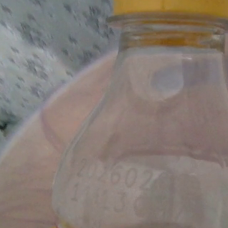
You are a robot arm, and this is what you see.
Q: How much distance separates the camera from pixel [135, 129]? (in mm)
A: approximately 71 mm
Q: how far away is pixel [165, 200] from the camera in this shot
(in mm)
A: approximately 60 mm
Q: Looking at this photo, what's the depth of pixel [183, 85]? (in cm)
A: approximately 7.2 cm
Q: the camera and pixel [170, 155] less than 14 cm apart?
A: yes
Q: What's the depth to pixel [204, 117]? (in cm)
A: approximately 6.9 cm
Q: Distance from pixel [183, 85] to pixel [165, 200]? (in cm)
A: approximately 3.0 cm
